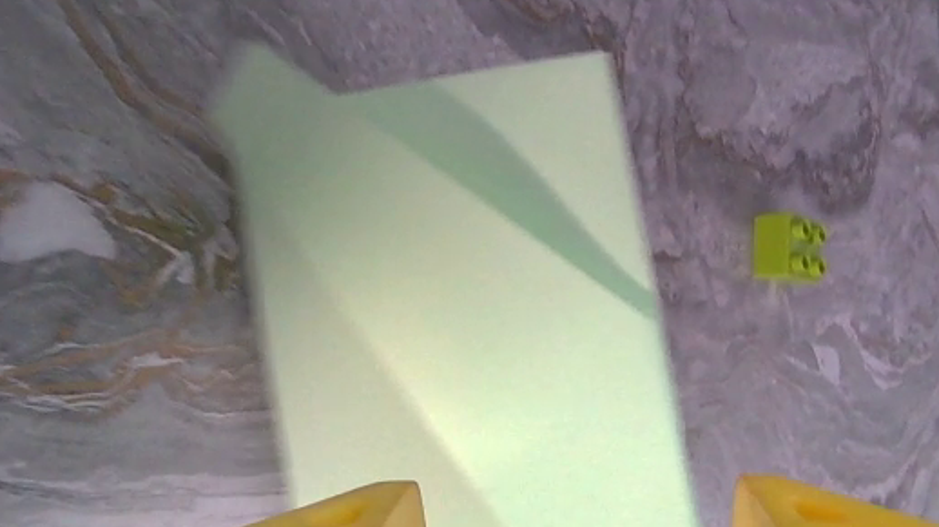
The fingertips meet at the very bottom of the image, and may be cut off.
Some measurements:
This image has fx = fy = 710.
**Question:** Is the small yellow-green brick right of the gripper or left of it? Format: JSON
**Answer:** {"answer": "right"}

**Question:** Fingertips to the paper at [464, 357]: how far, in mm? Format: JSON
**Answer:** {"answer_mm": 66}

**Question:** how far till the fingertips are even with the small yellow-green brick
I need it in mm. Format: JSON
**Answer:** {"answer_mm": 240}

